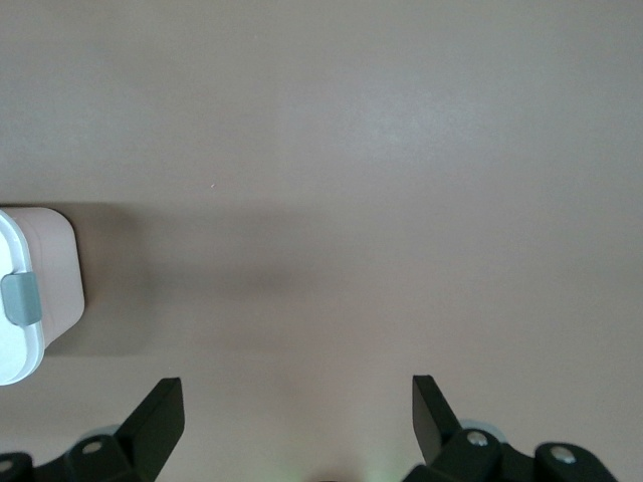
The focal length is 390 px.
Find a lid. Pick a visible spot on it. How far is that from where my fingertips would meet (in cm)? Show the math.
Where the fingertips would meet: pixel (298, 384), depth: about 16.4 cm
Lid: pixel (21, 311), depth: about 46.5 cm
Forward = object depth - fingertip depth = 46.5 - 16.4 = 30.1 cm
Right of the fingertips: about -35.4 cm
Down from the fingertips: about 2.4 cm
Distance = sqrt(forward^2 + right^2 + down^2) = sqrt(30.1^2 + (-35.4)^2 + 2.4^2) = 46.5 cm
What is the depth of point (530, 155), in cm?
55.8
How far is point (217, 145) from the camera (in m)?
0.569
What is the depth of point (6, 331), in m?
0.472
